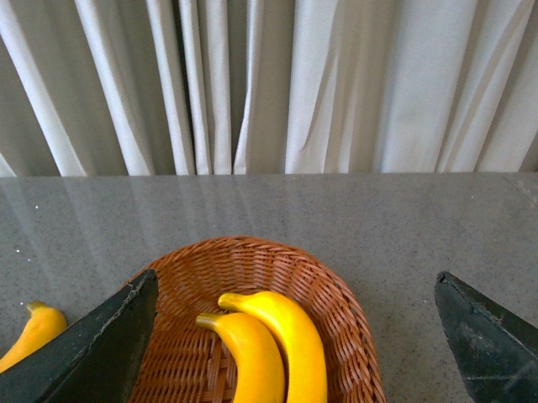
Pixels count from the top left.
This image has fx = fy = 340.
> If we only count the gripper's forward direction, how far is the basket located at (187, 365) from the fingertips?
about 4.8 inches
> You're looking through the wrist camera. How would you move to aim straight at the basket located at (187, 365)?
left: 3.4 inches, down: 8.7 inches
